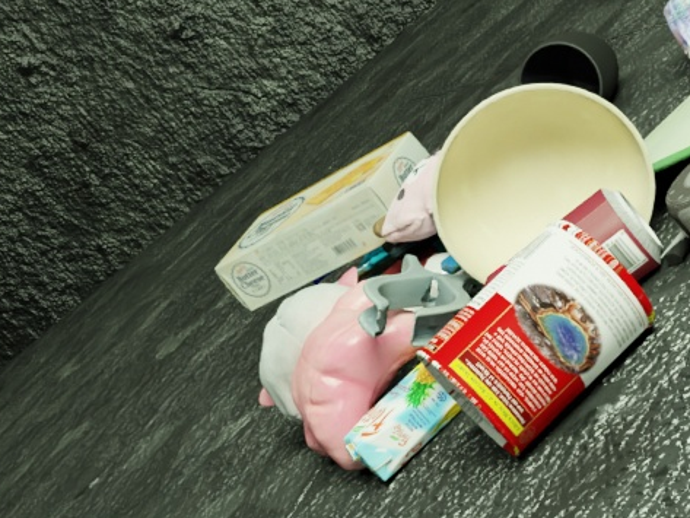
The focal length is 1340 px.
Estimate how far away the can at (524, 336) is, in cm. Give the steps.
Opposite edges: (463, 410), (617, 260)
True size ≈ 12.8 cm
Size in pixels = √((617 - 463)² + (410 - 260)²) = 215 px
Distance from the camera = focal length · true size / size in pixels = 1340 · 12.8 / 215 = 79.8 cm
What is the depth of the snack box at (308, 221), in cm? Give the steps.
Opposite edges: (215, 272), (428, 152)
True size ≈ 22.6 cm
Size in pixels = √((428 - 215)² + (272 - 152)²) = 244 px
Distance from the camera = focal length · true size / size in pixels = 1340 · 22.6 / 244 = 124.1 cm
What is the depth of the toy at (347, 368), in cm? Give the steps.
Opposite edges: (356, 270), (287, 414)
True size ≈ 12.3 cm
Size in pixels = √((356 - 287)² + (414 - 270)²) = 160 px
Distance from the camera = focal length · true size / size in pixels = 1340 · 12.3 / 160 = 103.0 cm
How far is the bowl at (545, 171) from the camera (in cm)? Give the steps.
Opposite edges: (434, 214), (642, 136)
True size ≈ 15.5 cm
Size in pixels = √((642 - 434)² + (214 - 136)²) = 222 px
Distance from the camera = focal length · true size / size in pixels = 1340 · 15.5 / 222 = 93.6 cm
